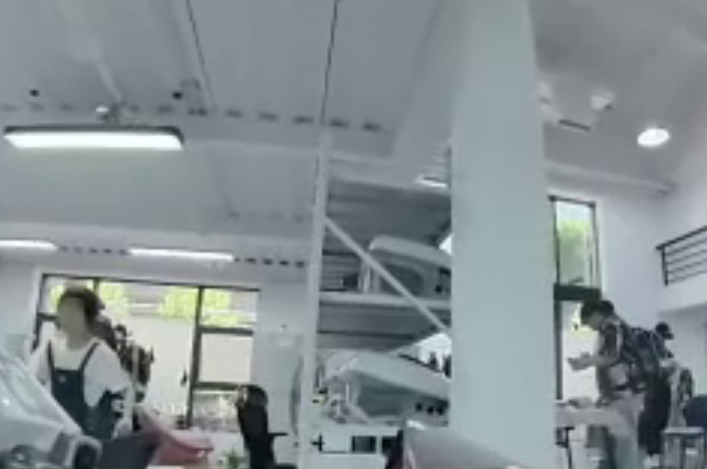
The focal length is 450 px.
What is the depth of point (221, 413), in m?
6.072
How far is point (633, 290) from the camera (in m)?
7.392
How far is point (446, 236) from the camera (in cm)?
214.1
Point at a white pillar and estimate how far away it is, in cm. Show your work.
Position in the image: (500, 205)
Edges: (455, 224), (548, 221)
Span in pixels = √((548 − 455)² + (224 − 221)²) = 93 px
Actual span ≈ 29.1 cm
Distance from the camera = focal length × actual span / span in pixels = 450 × 29.1 / 93 = 140.8 cm
